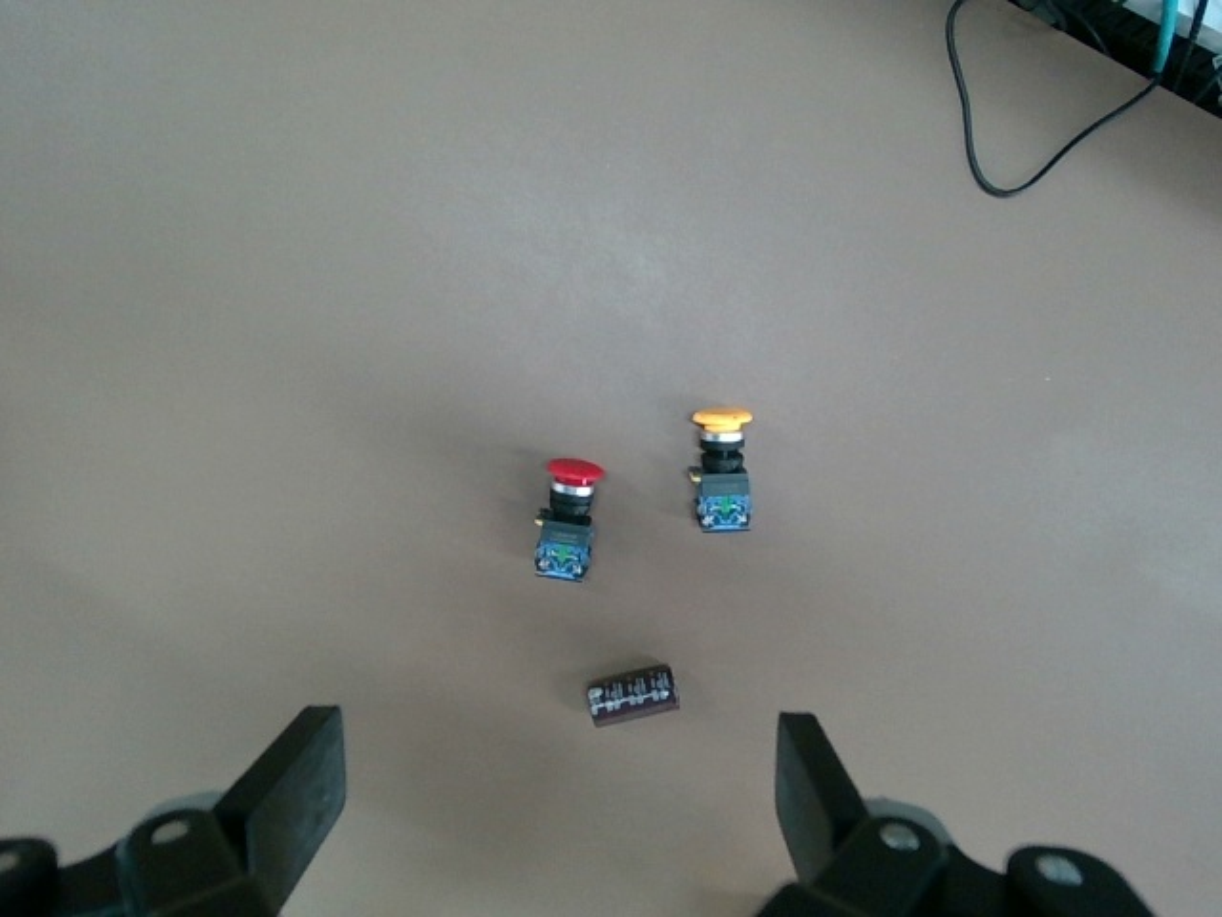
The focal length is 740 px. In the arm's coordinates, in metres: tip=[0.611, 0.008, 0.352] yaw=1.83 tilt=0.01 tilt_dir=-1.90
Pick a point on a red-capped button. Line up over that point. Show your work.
Red-capped button: pixel (575, 472)
Spot straight below the gripper: (598, 490)
Offset right in the image ≈ -0.014 m
Offset up in the image ≈ 0.016 m
Image right, in the arm's axes = (cos(yaw), sin(yaw)) = (cos(1.83), sin(1.83)) = (-0.256, 0.967)
Image up, in the arm's axes = (-sin(yaw), cos(yaw)) = (-0.967, -0.256)
Move = offset right × image right + offset up × image up = -0.014 × (-0.256, 0.967) + 0.016 × (-0.967, -0.256) = (-0.012, -0.018) m
New position = tip + move = (0.611, 0.008) + (-0.012, -0.018) = (0.599, -0.010) m
Distance to move = √((-0.012)² + (-0.018)²) = 0.022 m
Lined up before the move (within 0.02 m)? 0.022 ≥ 0.02, so no
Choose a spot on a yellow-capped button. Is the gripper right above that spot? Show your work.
Yellow-capped button: pixel (715, 419)
Spot straight below the gripper: (598, 490)
Offset right in the image ≈ 0.077 m
Offset up in the image ≈ 0.050 m
Image right, in the arm's axes = (cos(yaw), sin(yaw)) = (cos(1.83), sin(1.83)) = (-0.256, 0.967)
Image up, in the arm's axes = (-sin(yaw), cos(yaw)) = (-0.967, -0.256)
Move = offset right × image right + offset up × image up = 0.077 × (-0.256, 0.967) + 0.050 × (-0.967, -0.256) = (-0.068, 0.062) m
New position = tip + move = (0.611, 0.008) + (-0.068, 0.062) = (0.543, 0.070) m
Distance to move = √((-0.068)² + 0.062²) = 0.092 m
Lined up (within 0.02 m)? 0.092 ≥ 0.02, so no
